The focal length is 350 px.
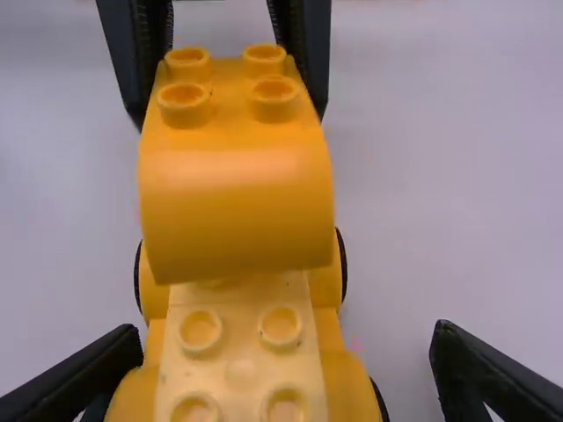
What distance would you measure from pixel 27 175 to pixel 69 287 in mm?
74

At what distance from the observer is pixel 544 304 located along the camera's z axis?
12.1 centimetres

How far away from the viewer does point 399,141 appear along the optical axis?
184mm

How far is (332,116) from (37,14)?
11.25 inches

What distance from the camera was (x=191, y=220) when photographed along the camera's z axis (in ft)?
0.177

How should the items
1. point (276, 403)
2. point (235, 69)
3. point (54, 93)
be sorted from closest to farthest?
point (276, 403)
point (235, 69)
point (54, 93)

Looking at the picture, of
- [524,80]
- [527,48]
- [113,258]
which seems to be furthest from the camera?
[527,48]

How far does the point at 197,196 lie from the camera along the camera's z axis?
5.4cm

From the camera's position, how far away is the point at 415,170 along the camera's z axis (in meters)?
0.168

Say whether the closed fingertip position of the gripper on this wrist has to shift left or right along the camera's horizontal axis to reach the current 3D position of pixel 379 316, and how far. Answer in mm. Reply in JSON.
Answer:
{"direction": "right", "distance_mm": 32}

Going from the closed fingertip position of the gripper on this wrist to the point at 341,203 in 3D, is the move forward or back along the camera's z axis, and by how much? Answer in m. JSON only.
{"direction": "forward", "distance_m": 0.058}

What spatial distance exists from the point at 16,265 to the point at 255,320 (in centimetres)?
11.8

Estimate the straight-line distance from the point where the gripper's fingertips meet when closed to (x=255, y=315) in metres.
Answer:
0.040

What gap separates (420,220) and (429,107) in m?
0.095

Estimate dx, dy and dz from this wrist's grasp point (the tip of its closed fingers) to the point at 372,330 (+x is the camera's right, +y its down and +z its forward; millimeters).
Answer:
(29, 3, 19)

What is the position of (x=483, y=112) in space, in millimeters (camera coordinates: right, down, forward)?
(121, -62, 206)

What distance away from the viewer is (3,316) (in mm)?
115

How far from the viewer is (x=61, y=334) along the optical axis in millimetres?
112

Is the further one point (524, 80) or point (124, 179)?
point (524, 80)

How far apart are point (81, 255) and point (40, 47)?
210 mm

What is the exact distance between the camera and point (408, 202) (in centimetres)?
15.4

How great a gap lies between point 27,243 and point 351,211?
13.3cm

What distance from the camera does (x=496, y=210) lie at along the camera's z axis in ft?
0.499

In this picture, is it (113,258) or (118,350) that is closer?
(118,350)

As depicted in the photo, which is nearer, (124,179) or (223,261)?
(223,261)

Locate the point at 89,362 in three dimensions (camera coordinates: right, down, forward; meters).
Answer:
(-0.040, 0.031, 0.072)

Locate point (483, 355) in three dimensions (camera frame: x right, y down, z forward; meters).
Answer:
(0.042, 0.029, 0.071)
